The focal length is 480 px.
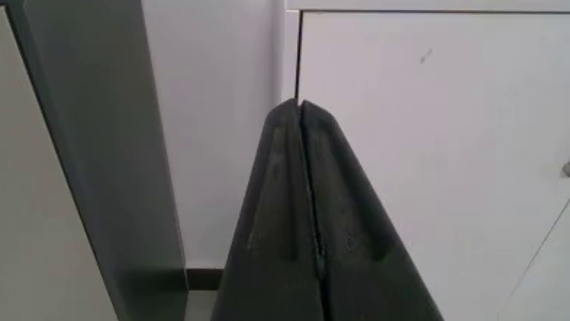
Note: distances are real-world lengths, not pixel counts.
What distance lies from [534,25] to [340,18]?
12.0cm

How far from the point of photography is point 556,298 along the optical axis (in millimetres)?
484

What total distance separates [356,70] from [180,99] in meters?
0.394

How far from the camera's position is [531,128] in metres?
0.338

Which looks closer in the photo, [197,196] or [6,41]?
[6,41]

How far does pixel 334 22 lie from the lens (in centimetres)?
28.7

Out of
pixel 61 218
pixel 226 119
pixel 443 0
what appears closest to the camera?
pixel 443 0

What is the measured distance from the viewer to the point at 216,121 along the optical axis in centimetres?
67.4

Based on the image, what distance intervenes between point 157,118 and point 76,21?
0.279 metres

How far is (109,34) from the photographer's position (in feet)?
1.514

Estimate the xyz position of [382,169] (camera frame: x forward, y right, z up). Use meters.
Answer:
(0.364, 0.074, -0.006)

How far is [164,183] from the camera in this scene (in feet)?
2.321

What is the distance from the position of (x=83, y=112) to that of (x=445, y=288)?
0.381 metres

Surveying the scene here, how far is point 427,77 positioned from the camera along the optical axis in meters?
0.309

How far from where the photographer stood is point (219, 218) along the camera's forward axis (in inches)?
32.17

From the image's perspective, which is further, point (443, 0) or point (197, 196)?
point (197, 196)

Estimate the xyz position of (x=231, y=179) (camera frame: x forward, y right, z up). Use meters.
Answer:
(0.751, -0.086, -0.030)

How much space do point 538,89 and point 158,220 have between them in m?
0.527

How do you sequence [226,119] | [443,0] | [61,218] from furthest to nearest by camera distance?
[226,119]
[61,218]
[443,0]

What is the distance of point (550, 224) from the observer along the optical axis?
0.409 meters

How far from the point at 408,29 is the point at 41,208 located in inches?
13.23

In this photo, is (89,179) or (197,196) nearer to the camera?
(89,179)

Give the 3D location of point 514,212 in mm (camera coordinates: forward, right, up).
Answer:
(397, 188, -43)
